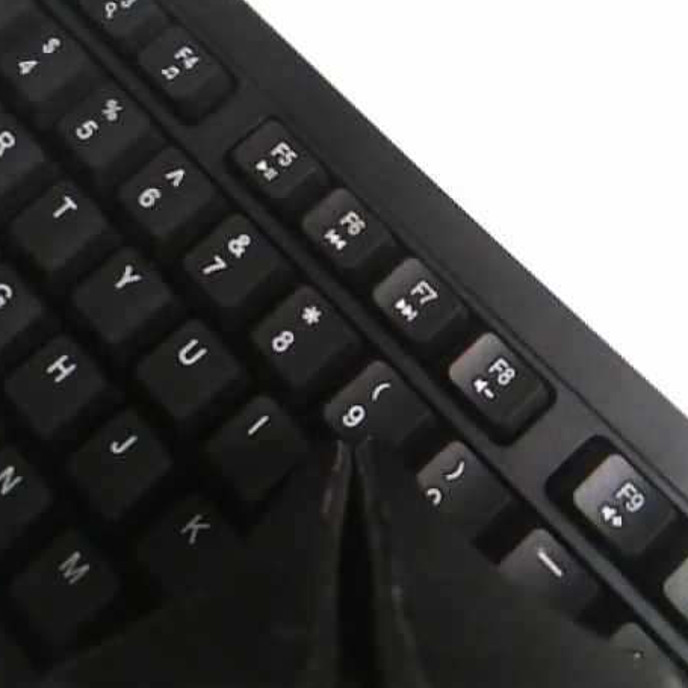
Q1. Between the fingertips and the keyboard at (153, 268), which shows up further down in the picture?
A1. the fingertips

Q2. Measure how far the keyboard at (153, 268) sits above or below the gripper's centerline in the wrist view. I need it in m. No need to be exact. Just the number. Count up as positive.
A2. 0.03

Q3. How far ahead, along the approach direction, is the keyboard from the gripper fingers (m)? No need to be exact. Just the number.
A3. 0.03

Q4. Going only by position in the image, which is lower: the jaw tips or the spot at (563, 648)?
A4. the spot at (563, 648)

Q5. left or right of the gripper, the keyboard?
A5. left

